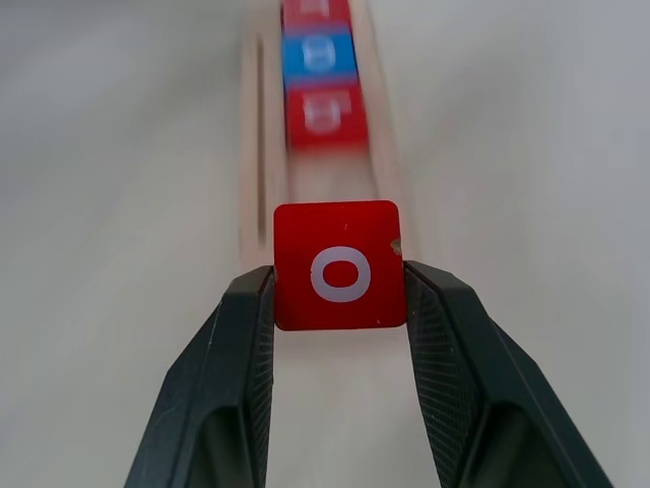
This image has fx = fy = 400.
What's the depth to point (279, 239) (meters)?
I'd say 0.100 meters.
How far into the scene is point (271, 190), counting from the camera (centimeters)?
Depth: 17.2 centimeters.
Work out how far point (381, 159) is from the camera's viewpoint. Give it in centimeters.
Roughly 17.8 centimeters from the viewpoint.
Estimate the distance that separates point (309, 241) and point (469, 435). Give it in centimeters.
Straight line: 5.4 centimeters.
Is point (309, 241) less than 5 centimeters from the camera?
No.
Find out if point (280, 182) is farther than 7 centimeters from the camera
Yes.
